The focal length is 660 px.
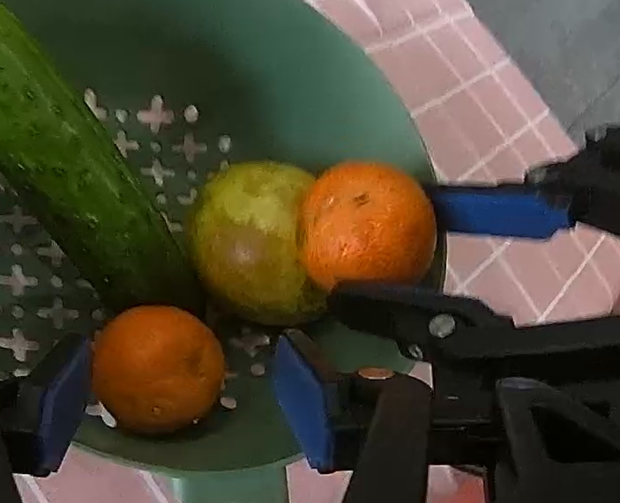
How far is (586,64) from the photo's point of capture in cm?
141.0

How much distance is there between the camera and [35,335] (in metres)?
0.23

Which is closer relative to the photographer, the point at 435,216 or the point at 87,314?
the point at 435,216

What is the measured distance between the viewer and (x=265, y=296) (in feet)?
0.78

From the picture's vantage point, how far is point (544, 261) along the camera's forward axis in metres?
0.39

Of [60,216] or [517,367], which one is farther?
[60,216]

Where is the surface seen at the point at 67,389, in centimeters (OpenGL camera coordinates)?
(-4.4, -2.7, -11.6)

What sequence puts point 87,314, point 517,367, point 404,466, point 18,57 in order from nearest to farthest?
1. point 404,466
2. point 517,367
3. point 18,57
4. point 87,314

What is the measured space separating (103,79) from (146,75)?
0.02m

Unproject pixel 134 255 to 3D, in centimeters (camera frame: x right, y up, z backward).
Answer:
(-5.9, -0.2, -21.8)

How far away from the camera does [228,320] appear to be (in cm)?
26.4

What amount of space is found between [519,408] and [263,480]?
3.74 inches

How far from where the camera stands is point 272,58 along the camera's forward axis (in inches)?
10.80

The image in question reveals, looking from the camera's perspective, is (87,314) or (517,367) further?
(87,314)

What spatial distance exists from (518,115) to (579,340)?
0.33 meters

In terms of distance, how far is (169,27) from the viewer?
0.865ft

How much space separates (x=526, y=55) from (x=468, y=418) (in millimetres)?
1335

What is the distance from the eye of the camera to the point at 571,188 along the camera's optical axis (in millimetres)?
191

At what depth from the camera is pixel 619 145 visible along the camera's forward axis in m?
0.19

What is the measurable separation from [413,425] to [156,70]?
230 millimetres

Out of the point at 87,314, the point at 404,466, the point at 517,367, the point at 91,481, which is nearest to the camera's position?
the point at 404,466

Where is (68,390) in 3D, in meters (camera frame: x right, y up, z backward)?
(-0.044, -0.027, -0.116)

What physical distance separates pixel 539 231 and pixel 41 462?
0.522ft
